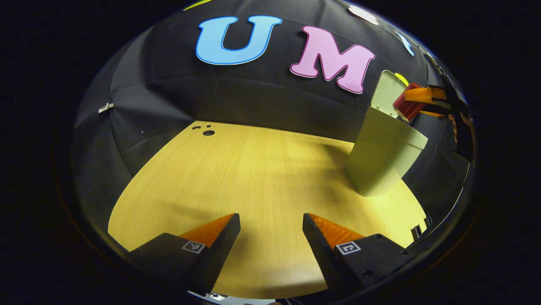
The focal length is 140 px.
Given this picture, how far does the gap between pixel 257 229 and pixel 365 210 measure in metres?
0.34

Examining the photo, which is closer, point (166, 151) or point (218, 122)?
point (166, 151)

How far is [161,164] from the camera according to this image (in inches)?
13.55

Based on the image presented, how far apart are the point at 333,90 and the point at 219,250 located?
25.87 inches

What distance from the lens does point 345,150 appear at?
642 mm

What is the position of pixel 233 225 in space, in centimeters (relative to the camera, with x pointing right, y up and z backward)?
(-4.0, -8.2, -12.3)

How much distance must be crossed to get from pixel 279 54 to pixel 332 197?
0.60 meters

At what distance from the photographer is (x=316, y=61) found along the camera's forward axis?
1.269ft

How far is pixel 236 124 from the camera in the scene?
0.67m

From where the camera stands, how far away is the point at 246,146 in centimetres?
51.8

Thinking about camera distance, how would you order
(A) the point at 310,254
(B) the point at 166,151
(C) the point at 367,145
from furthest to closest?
1. (B) the point at 166,151
2. (C) the point at 367,145
3. (A) the point at 310,254

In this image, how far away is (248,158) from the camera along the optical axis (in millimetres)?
458

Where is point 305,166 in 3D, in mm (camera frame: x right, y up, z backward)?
(126, -39, -471)

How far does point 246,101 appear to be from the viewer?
540 mm

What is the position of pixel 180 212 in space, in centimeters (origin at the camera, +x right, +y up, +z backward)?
(-20.8, -14.6, -23.6)

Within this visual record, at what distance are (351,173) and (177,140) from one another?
713 millimetres

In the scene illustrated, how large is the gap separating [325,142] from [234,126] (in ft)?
1.59

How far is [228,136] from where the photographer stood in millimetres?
563

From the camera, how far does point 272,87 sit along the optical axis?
0.49 m

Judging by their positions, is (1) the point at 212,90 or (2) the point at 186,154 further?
(1) the point at 212,90

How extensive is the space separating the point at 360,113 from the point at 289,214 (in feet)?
2.07

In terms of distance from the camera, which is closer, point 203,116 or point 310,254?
point 310,254

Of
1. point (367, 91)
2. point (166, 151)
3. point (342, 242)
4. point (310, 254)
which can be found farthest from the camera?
point (367, 91)
